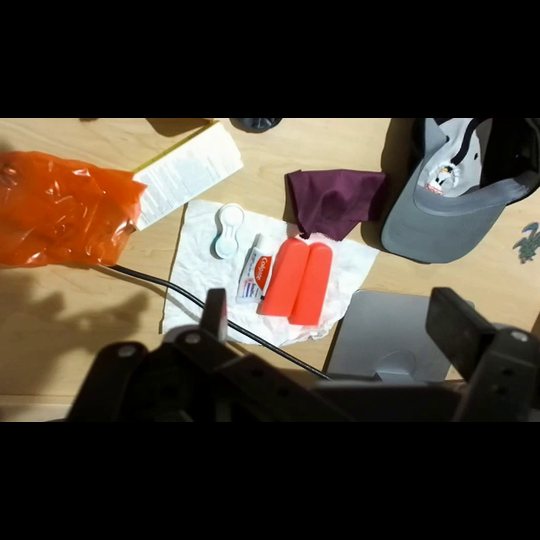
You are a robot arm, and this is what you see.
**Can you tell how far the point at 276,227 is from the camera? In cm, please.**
That's 46.6 cm.

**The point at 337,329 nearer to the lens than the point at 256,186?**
no

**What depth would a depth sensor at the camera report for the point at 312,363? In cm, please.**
Estimated at 57.5 cm.

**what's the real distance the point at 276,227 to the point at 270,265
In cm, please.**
About 4.8 cm, straight-line.

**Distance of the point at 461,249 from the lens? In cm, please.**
About 54.6 cm from the camera.

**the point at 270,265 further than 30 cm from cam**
yes

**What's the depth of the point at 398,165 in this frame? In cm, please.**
About 49.1 cm.

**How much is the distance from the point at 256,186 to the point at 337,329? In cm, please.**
~25.4 cm

